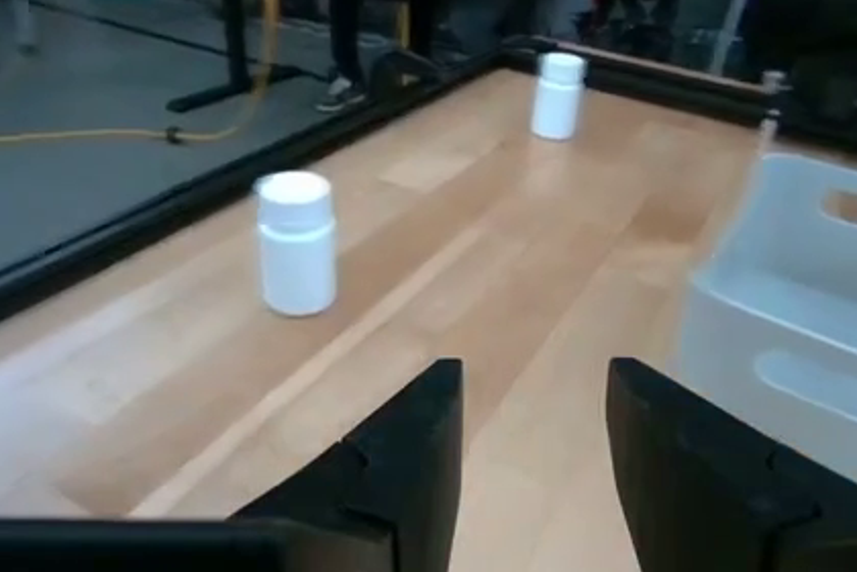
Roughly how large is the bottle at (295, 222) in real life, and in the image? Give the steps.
Real span ≈ 7.8 cm
Endpoints: (293, 172), (301, 314)
Apparent span = sqrt((301 - 293)^2 + (314 - 172)^2) = 142 px
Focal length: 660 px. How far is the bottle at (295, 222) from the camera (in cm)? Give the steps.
Distance = focal length * real span / apparent span = 660 * 7.8 / 142 = 36.3 cm
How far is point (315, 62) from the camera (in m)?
3.608
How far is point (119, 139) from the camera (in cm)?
260.9
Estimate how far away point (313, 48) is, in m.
3.805
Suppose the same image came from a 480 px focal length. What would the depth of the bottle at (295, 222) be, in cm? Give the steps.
Distance = focal length * real span / apparent span = 480 * 7.8 / 142 = 26.4 cm
